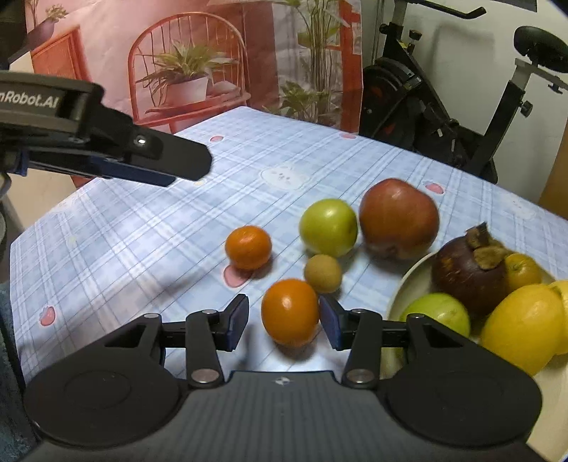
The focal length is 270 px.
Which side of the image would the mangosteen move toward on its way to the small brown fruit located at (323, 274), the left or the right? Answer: left
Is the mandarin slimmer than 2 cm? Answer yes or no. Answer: no
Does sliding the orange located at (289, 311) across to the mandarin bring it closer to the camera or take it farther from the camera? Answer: farther
